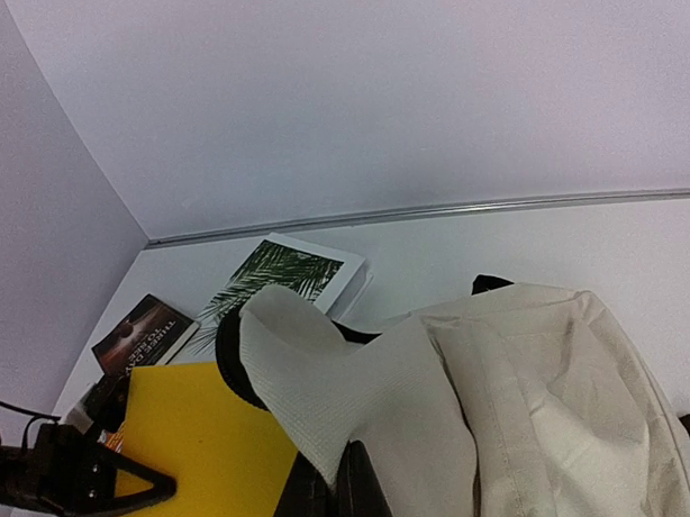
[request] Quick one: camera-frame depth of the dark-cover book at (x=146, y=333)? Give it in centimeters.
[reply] approx. 51.3 centimeters
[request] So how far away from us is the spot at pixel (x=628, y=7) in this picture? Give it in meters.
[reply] approx. 0.326 meters
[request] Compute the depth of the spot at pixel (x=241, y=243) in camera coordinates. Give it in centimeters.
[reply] approx. 66.5 centimeters
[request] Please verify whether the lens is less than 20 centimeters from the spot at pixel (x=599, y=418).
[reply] no
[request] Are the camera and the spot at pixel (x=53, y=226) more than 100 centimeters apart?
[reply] no
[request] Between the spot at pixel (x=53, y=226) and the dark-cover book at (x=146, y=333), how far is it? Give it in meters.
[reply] approx. 0.294 meters
